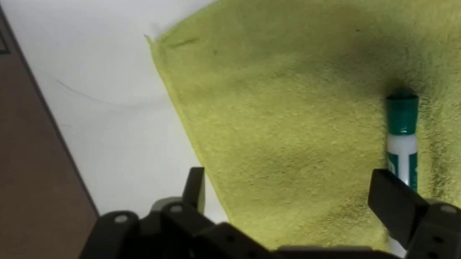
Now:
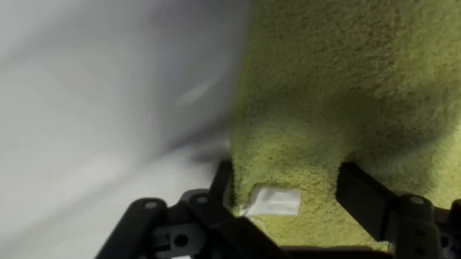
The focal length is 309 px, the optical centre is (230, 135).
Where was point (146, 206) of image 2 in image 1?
on the gripper
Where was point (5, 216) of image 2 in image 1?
hidden
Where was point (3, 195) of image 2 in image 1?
hidden
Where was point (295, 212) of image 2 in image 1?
out of view
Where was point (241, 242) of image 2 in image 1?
on the gripper
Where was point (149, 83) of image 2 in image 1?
[279, 206]
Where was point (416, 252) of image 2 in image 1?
on the gripper
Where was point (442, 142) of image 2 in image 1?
out of view
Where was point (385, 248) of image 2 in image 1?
on the gripper
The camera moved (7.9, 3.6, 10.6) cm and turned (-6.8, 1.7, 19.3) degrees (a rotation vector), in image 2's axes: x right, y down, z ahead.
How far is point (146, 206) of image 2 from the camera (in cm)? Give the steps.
Same point in image 1: it moves with the camera, so can't triangulate
Estimated depth ~ 11.5 cm
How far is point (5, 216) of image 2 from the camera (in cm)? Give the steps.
Same point in image 1: hidden, so can't triangulate
Estimated depth ~ 17.4 cm
